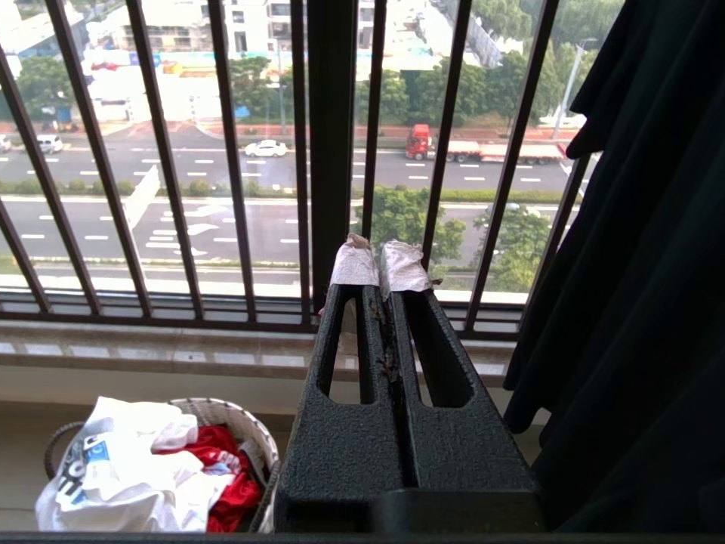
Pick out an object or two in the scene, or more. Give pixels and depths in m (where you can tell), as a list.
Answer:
- laundry basket (231, 416): 0.920 m
- black garment (680, 265)

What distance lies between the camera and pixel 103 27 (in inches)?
29.80

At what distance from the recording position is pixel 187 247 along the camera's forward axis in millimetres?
1017

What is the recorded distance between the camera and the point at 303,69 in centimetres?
81.2

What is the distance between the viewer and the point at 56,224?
977mm

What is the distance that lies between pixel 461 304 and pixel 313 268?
35.5 centimetres

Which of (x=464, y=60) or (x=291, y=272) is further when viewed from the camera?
(x=291, y=272)

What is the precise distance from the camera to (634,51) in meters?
0.48

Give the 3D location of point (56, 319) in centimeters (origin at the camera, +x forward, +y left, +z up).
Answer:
(113.1, 74.1, -11.6)

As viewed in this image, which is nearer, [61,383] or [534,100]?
[534,100]

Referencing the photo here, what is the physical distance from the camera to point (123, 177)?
93.9cm

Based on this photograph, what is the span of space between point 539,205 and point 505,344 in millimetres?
345

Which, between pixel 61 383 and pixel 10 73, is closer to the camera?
pixel 10 73

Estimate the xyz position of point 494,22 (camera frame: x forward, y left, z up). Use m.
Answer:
(0.759, -0.199, 0.382)

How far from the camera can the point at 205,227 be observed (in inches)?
40.46

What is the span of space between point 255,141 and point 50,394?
0.87m

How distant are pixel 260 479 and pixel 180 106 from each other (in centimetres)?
67.3

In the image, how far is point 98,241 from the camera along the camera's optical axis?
3.423ft
